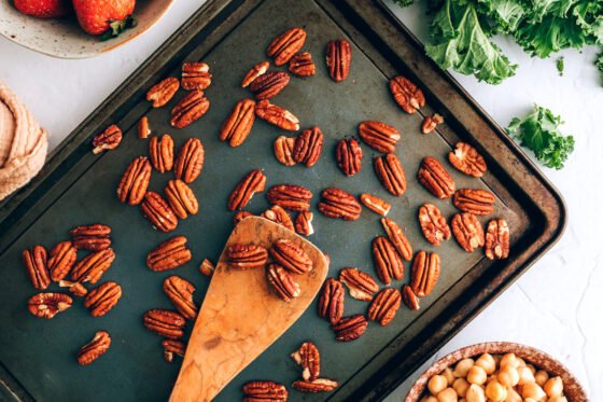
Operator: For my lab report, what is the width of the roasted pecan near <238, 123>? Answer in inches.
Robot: 0.7 inches
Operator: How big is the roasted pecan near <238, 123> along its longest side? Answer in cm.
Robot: 3.2 centimeters
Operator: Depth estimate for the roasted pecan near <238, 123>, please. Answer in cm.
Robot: 62.2 centimeters
